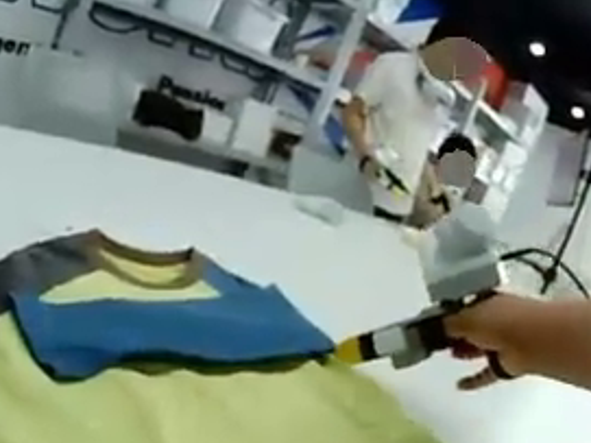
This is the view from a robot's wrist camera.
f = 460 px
- How far is point (27, 433) to point (260, 33)?
1) 49.8 in
2) 176.3 in
3) 93.7 in
- 3
- how far away is point (75, 214) from point (171, 195)
1) 19.1 in
2) 11.7 in
3) 7.1 in
4) 4.3 in
- 2
- What's the length of the vector from point (145, 278) to point (260, 400)?
1) 3.7 in
2) 7.5 in
- 2
- please estimate depth for point (533, 166)
1) 191.4 in
2) 103.2 in
- 1
- What is the depth value of point (27, 433)?
1) 7.9 in
2) 5.4 in
- 1
- Can you tell if point (260, 33) is more than 200 in away from the camera?
1) Yes
2) No
- 2
